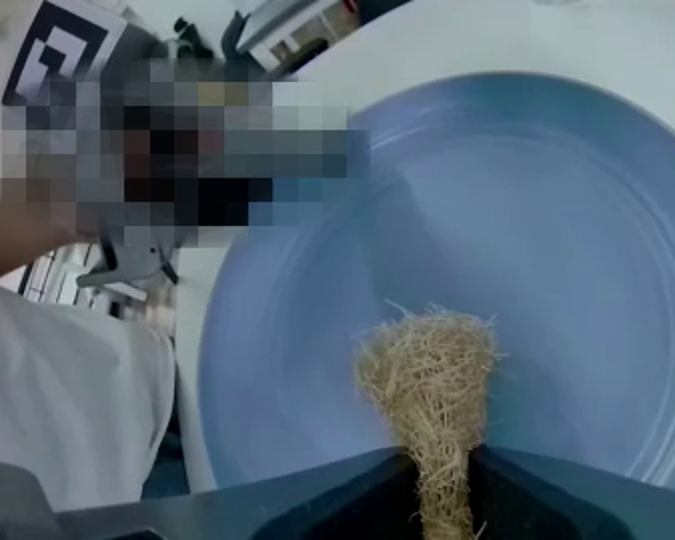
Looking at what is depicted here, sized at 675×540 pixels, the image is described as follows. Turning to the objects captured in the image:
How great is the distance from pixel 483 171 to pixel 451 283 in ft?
0.202

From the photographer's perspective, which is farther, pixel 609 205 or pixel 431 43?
pixel 431 43

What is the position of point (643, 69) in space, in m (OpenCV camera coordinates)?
(0.174, -0.136, 0.106)

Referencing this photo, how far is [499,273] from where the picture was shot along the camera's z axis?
4.62 inches

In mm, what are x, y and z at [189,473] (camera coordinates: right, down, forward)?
(-127, 153, 216)

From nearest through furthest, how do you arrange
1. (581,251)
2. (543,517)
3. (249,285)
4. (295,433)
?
1. (543,517)
2. (581,251)
3. (295,433)
4. (249,285)

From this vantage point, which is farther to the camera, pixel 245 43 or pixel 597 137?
pixel 245 43

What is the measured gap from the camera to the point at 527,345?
99mm

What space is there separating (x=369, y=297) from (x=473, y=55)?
208mm

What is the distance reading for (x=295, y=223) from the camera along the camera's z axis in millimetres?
201

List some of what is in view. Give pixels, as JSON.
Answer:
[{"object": "sponge", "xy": [425, 373]}]

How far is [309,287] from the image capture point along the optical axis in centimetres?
18.6

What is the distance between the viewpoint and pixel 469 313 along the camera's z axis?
0.394 ft

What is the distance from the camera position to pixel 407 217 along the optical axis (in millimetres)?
161

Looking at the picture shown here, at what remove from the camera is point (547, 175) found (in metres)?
0.114

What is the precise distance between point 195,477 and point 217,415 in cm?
7.1

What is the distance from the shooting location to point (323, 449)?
0.145 metres

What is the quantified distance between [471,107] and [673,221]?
11.4 centimetres
